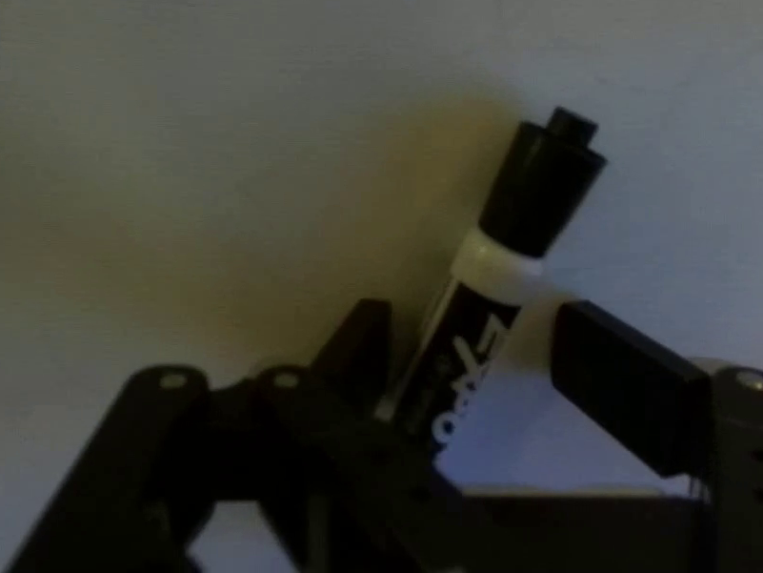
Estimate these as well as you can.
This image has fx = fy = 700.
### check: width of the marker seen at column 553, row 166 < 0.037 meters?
Yep

